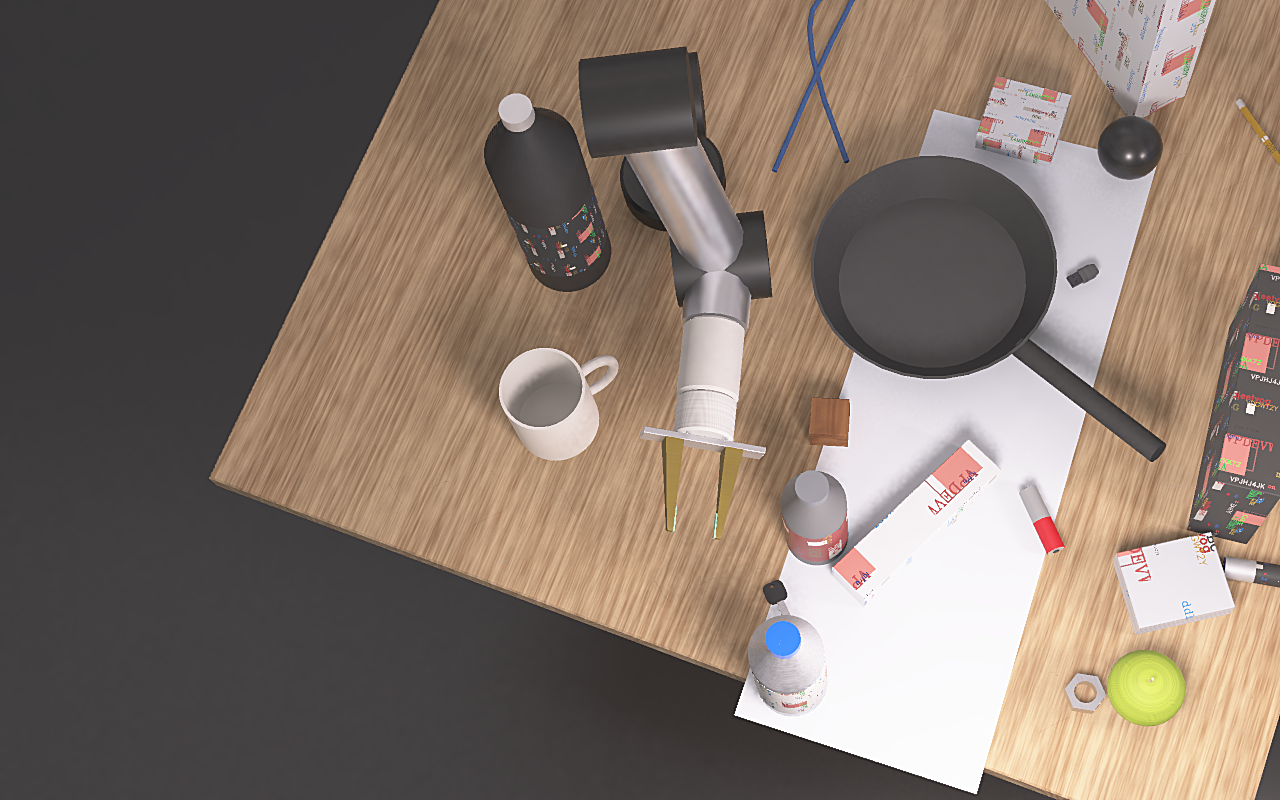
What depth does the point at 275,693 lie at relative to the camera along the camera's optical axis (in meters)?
2.71

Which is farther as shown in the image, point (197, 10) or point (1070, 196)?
point (197, 10)

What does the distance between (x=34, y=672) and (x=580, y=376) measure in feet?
4.48

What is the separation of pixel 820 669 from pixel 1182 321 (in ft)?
1.74

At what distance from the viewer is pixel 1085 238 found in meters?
1.85

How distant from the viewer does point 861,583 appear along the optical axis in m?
1.72

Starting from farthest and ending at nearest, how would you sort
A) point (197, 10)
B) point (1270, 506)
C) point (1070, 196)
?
point (197, 10) → point (1070, 196) → point (1270, 506)

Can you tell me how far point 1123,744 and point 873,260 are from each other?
1.748 ft

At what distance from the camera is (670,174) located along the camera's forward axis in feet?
5.15

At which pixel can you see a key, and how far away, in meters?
(776, 595), 1.759 meters

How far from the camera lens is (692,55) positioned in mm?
1725

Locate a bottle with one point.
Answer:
(788, 665)

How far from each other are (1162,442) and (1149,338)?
0.494ft

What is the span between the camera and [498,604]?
271.3 centimetres

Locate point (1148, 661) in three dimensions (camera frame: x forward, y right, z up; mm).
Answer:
(1643, 454, -234)

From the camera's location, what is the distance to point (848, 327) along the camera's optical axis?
6.007 feet

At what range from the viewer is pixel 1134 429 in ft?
5.59

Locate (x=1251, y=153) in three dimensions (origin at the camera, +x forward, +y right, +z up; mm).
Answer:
(1858, 618, 249)
